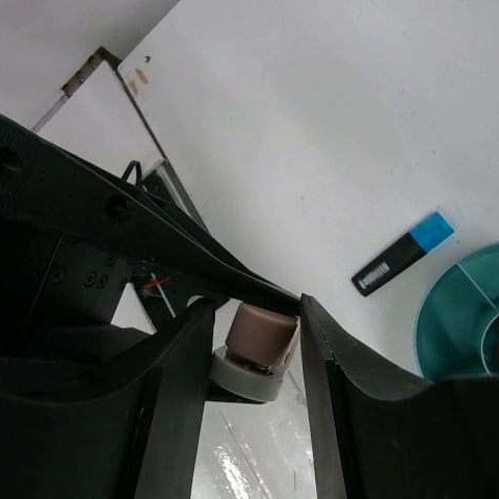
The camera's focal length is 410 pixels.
> What is the length of the blue-capped black marker at its widest or tallest, whichever is longer (millimetres)?
103
> Could you tell me whether the tan eraser would fit into a gap 10 mm wide? Yes or no?
No
> How much jaw opening does the blue-capped black marker require (millimetres)?
25
